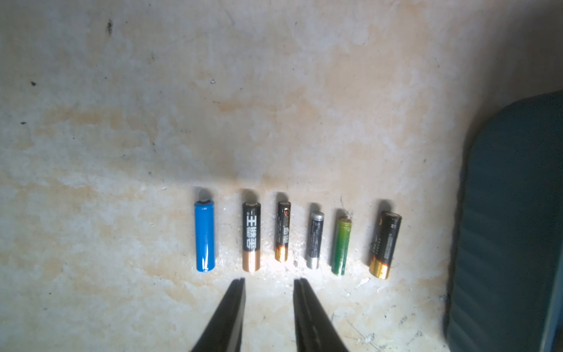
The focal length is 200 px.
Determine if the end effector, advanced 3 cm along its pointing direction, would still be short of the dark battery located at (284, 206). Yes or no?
Yes
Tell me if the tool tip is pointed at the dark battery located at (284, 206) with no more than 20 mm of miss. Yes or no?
Yes
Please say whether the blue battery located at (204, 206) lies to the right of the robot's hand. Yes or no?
No
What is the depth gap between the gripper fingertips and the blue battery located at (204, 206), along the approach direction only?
Roughly 5.2 cm ahead of the tips.
